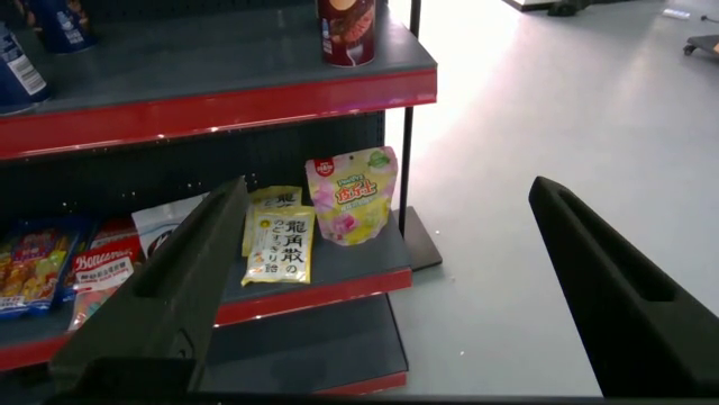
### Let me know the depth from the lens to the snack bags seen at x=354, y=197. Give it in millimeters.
Roughly 717mm.

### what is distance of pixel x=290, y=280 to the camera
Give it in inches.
Roughly 28.2in.

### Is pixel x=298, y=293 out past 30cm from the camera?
Yes.

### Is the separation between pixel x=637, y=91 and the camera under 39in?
No.

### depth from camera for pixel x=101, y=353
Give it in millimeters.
Roughly 65mm.

